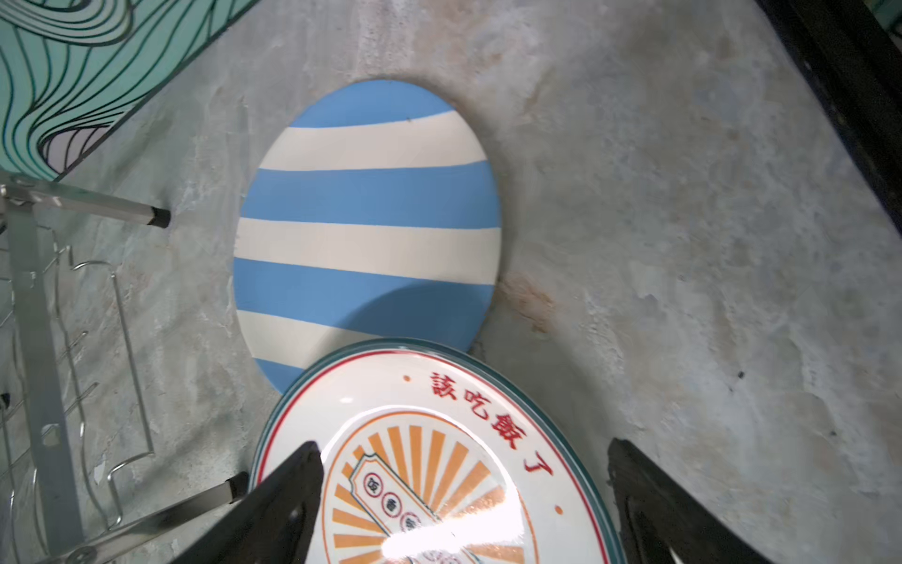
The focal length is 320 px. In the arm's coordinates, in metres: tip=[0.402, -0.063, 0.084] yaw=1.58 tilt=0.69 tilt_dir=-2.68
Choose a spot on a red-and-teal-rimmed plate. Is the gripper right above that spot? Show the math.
Red-and-teal-rimmed plate: pixel (455, 480)
Spot straight below the gripper: (500, 412)
Error right in the image ≈ -0.027 m
Error up in the image ≈ -0.038 m
Image right, in the arm's axes = (cos(yaw), sin(yaw)) = (cos(1.58), sin(1.58)) = (-0.009, 1.000)
Image up, in the arm's axes = (-sin(yaw), cos(yaw)) = (-1.000, -0.009)
Move = error right · image right + error up · image up = -0.027 · (-0.009, 1.000) + (-0.038) · (-1.000, -0.009) = (0.038, -0.027) m
Target = tip + move = (0.402, -0.063) + (0.038, -0.027) = (0.440, -0.090) m
Distance to move = √(0.038² + (-0.027)²) = 0.047 m
Lined up (within 0.02 m)? 0.047 ≥ 0.02, so no
